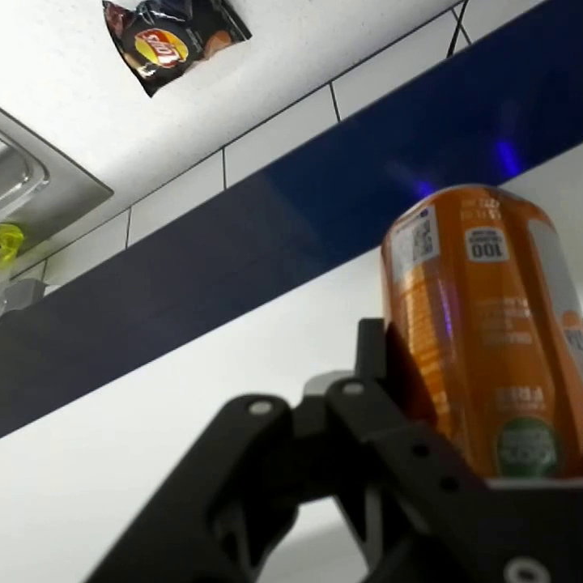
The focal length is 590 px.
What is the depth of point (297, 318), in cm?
22.4
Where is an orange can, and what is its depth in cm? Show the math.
Location: (495, 268)
Edge pixels: (397, 360), (582, 318)
Apparent size = √((582 - 397)² + (360 - 318)²) = 190 px
Physical size ≈ 4.8 cm
Depth = focal length · physical size / apparent size = 590 · 4.8 / 190 = 14.9 cm
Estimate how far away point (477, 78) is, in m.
0.223
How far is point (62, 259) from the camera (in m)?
1.013
